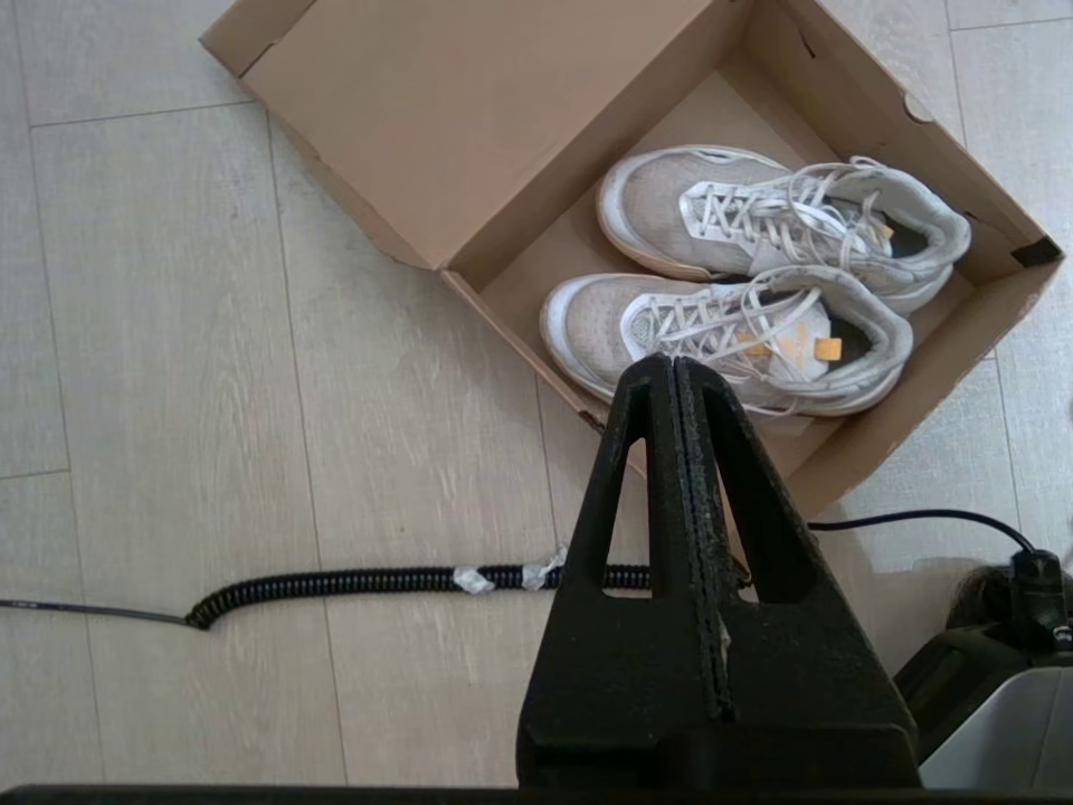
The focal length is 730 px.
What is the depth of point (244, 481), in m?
0.621
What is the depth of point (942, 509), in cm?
63.7
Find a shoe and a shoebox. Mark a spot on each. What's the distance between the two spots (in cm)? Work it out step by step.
Shoe: pixel (710, 214), depth ≈ 58.3 cm
Shoebox: pixel (461, 110), depth ≈ 53.2 cm
Gap in the image plane ≈ 20.0 cm
Depth gap = 58.3 − 53.2 = 5.1 cm
Total distance = √(gap in the image plane² + depth gap²) = √(20.0² + 5.1²) = 20.6 cm
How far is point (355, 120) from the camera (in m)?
0.553
